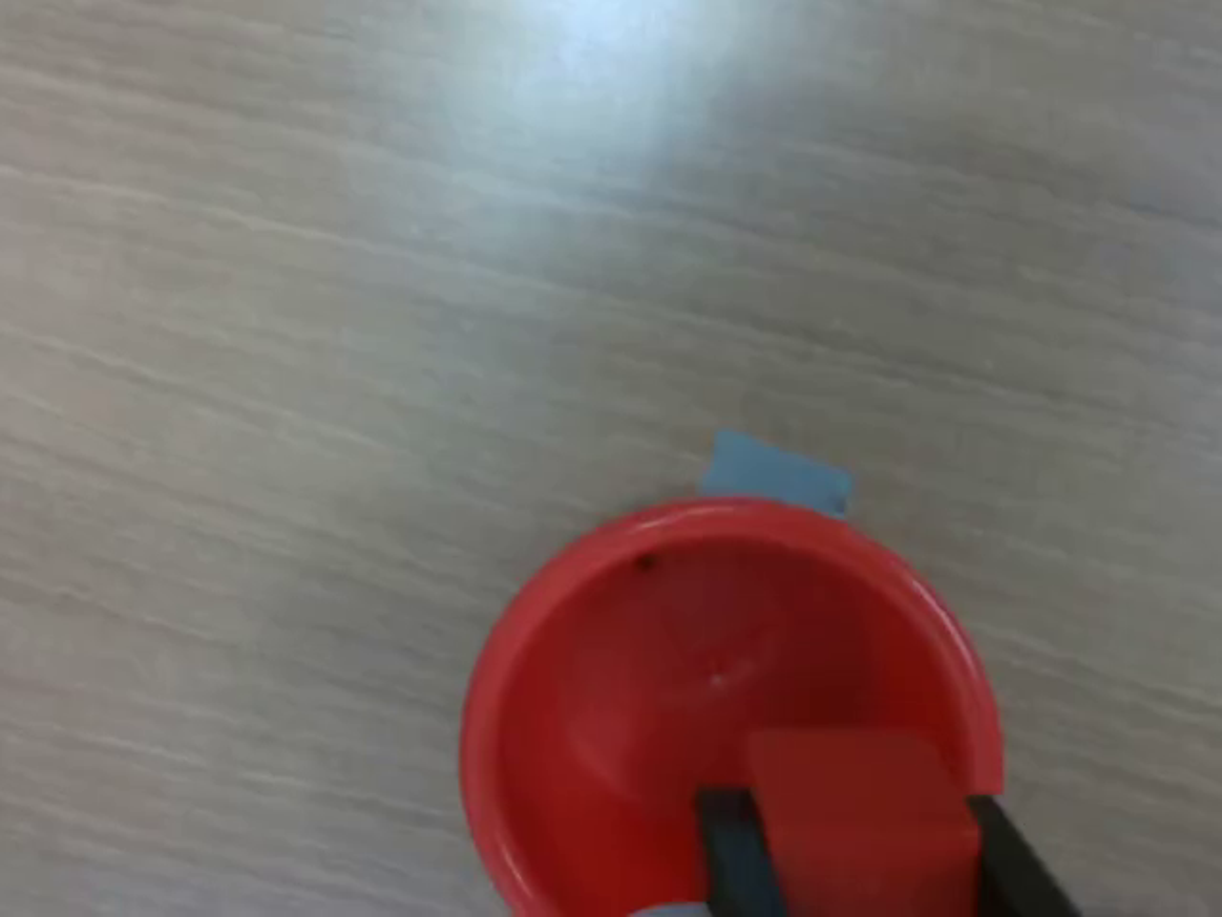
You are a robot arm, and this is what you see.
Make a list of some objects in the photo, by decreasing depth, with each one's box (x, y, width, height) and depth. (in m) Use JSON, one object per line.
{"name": "red bowl", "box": [460, 499, 542, 418], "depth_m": 0.278}
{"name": "blue tape piece", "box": [701, 430, 152, 88], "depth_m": 0.276}

